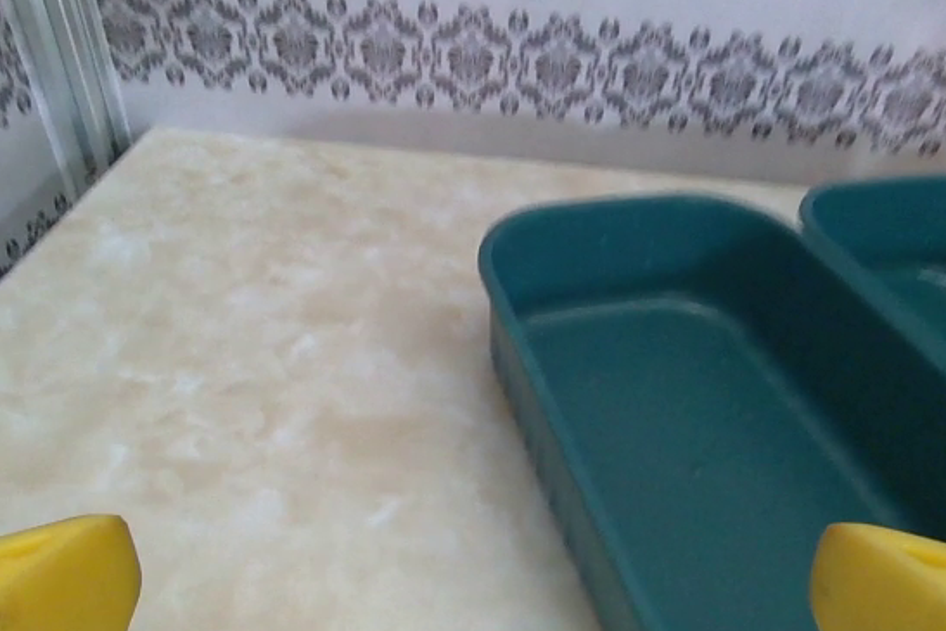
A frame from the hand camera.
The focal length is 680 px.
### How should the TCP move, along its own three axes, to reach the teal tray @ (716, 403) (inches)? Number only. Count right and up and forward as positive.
(4.6, -4.4, 8.0)

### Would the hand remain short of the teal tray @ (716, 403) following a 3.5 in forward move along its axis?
Yes

